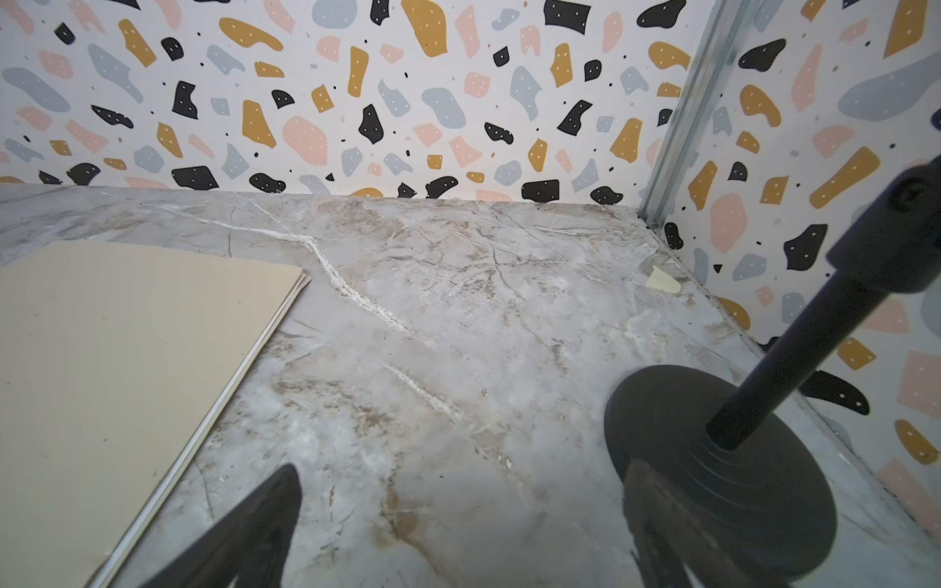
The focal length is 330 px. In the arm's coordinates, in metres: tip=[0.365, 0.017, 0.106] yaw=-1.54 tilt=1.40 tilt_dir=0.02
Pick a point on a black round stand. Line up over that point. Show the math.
Black round stand: at (713, 458)
Where the gripper would land: (449, 586)
Gap right in the image ≈ 0.141 m
Gap up in the image ≈ 0.046 m
Image right, in the arm's axes = (cos(yaw), sin(yaw)) = (cos(-1.54), sin(-1.54)) = (0.031, -1.000)
Image up, in the arm's axes = (-sin(yaw), cos(yaw)) = (1.000, 0.031)
Move = gap right · image right + gap up · image up = 0.141 · (0.031, -1.000) + 0.046 · (1.000, 0.031) = (0.050, -0.140) m
New position = tip + move = (0.365, 0.017) + (0.050, -0.140) = (0.415, -0.123) m
Distance to move = √(0.050² + (-0.140)²) = 0.149 m
Lined up to begin with (within 0.02 m)? 0.149 ≥ 0.02, so no
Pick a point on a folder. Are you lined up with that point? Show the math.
Folder: at (116, 366)
Where the gripper would land: (449, 586)
Gap right in the image ≈ -0.234 m
Gap up in the image ≈ 0.110 m
Image right, in the arm's axes = (cos(yaw), sin(yaw)) = (cos(-1.54), sin(-1.54)) = (0.031, -1.000)
Image up, in the arm's axes = (-sin(yaw), cos(yaw)) = (1.000, 0.031)
Move = gap right · image right + gap up · image up = -0.234 · (0.031, -1.000) + 0.110 · (1.000, 0.031) = (0.103, 0.237) m
New position = tip + move = (0.365, 0.017) + (0.103, 0.237) = (0.468, 0.254) m
Distance to move = √(0.103² + 0.237²) = 0.258 m
Lined up (within 0.02 m)? 0.258 ≥ 0.02, so no
